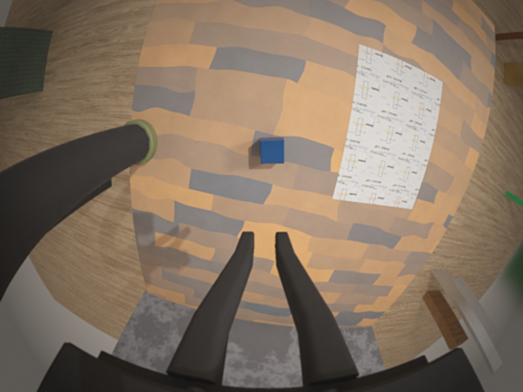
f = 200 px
[request] up or down, tool frame, gripper line to the block, how far
[reply] 2.2 cm up
[request] Does the sheet of paper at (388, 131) lie left or right of the jaws?
[reply] right
[request] Which way, and how far, should the hand shift sideways to be centered on the block?
[reply] 1.1 cm to the right
[request] Tell me how much farther the gripper must advance to line up with the block.
[reply] 20.8 cm
[request] Gripper-frame vertical error to the sheet of paper?
[reply] 6.6 cm up
[request] I need the approach-axis distance from the fingertips to the sheet of paper.
[reply] 23.8 cm
